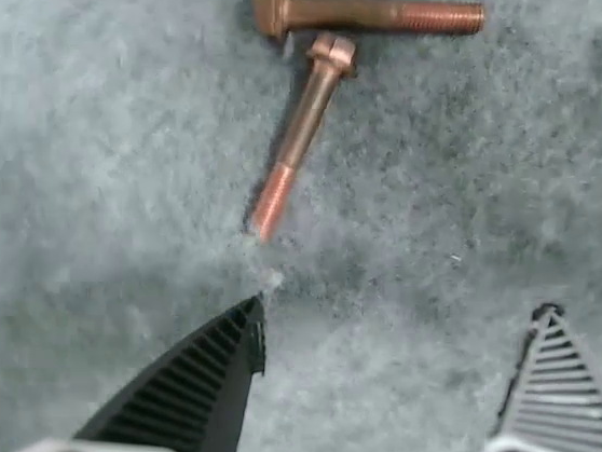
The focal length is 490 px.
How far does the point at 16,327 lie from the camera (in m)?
0.205

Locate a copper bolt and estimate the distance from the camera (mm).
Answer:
(300, 133), 171 mm

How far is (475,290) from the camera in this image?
17.3 cm

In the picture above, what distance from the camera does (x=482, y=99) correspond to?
166mm

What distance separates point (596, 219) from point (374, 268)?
74 millimetres

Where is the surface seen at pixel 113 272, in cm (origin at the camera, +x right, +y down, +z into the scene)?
(-7.5, 1.9, 19.6)

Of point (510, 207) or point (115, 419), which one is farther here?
point (510, 207)

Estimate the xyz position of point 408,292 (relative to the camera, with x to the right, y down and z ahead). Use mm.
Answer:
(39, 24, 178)

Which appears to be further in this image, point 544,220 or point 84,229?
point 84,229

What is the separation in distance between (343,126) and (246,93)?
3.8 centimetres

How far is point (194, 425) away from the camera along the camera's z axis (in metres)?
0.087

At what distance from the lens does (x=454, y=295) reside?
0.175 meters

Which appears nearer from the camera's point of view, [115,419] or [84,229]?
[115,419]

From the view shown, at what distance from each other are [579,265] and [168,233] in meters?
0.148

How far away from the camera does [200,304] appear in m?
0.191

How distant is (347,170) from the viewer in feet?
0.580

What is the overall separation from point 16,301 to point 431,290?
16.9 centimetres

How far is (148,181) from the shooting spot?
0.189 m
